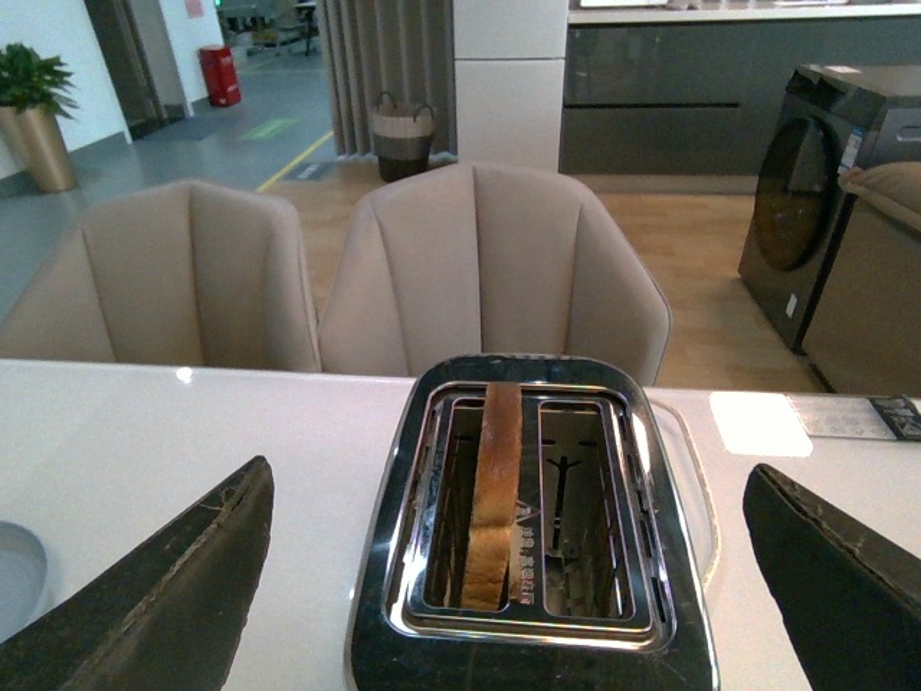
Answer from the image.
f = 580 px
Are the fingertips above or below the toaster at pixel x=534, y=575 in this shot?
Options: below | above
above
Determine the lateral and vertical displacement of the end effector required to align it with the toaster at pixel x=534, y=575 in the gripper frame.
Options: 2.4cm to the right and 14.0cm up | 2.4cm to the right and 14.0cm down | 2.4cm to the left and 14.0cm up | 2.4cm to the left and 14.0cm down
2.4cm to the right and 14.0cm down
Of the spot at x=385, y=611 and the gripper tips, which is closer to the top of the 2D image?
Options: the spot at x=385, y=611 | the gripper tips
the gripper tips
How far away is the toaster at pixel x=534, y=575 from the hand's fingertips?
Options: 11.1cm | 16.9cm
16.9cm
